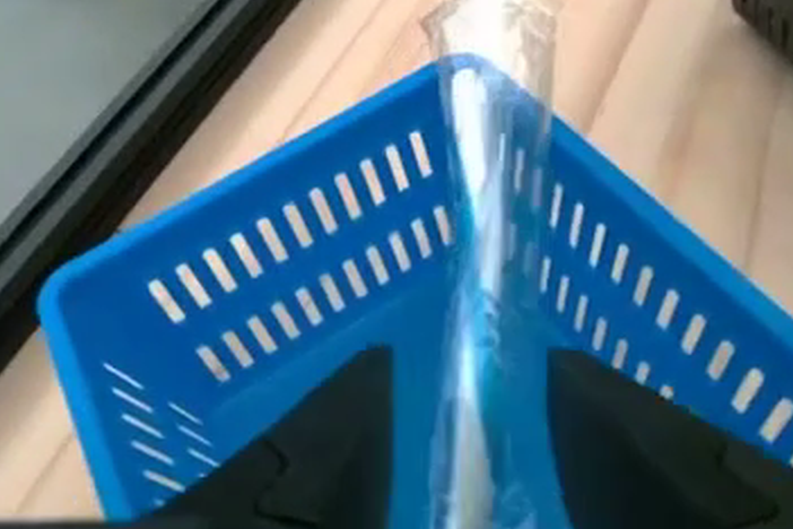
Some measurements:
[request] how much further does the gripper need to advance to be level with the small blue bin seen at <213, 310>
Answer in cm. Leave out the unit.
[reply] 6.7
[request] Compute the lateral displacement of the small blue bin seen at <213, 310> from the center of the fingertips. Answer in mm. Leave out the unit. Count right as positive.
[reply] -58
